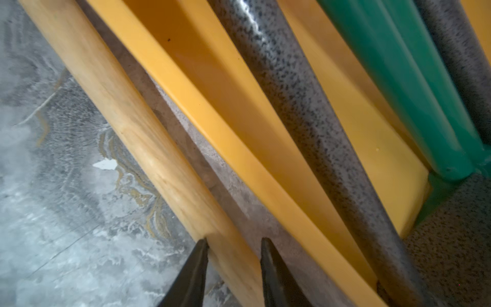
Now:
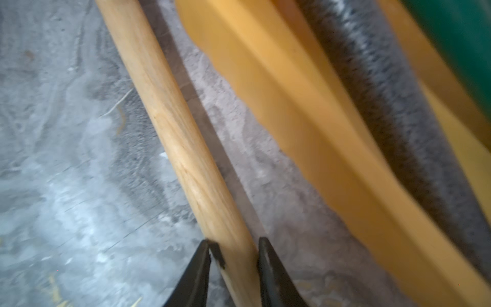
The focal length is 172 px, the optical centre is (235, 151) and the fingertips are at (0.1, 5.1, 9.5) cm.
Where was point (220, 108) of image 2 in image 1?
[162, 112]
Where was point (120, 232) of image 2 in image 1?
[47, 253]
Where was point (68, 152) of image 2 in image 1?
out of view
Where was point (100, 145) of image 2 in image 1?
[17, 159]
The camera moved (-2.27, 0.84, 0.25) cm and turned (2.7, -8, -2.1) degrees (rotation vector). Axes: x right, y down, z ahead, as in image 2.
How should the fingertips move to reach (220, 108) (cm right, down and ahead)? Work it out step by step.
Same point in image 1: (162, 112)
Lens distortion: small
Without the rotation = (162, 112) rotated by (-2.7, 8, 2.1) degrees = (191, 120)
Parallax in x = 191 - 220 = -29 px
Pixels from centre = 191 - 235 = -44 px
Depth = (focal length × move right - pixels from centre × move ahead) / parallax = (172 × (-2.27) - (-44) × 0.25) / (-29) = (-390.44 - (-11)) / (-29) = -379.44 / (-29) = 13.1 cm
Right of the camera ≈ -1.1 cm
Down from the camera ≈ -3.1 cm
Offset = (right, down, depth) - fingertips = (-1.1, -3.1, 13.1) - (0.1, 5.1, 9.5) = (-1.2, -8.2, 3.6) cm
Between the fingers? no
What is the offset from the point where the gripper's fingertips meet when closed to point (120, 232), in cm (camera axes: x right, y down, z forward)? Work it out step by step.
Same point in image 1: (47, 253)
Lens distortion: small
Without the rotation = (47, 253) rotated by (-2.7, 8, 2.1) degrees = (86, 244)
Parallax in x = 86 - 120 = -34 px
Pixels from centre = 86 - 235 = -149 px
Depth = (focal length × move right - pixels from centre × move ahead) / parallax = (172 × (-2.27) - (-149) × 0.25) / (-34) = (-390.44 - (-37.25)) / (-34) = -353.19 / (-34) = 10.4 cm
Right of the camera ≈ -7.0 cm
Down from the camera ≈ 4.6 cm
Offset = (right, down, depth) - fingertips = (-7.0, 4.6, 10.4) - (0.1, 5.1, 9.5) = (-7.1, -0.5, 0.9) cm
Between the fingers? no
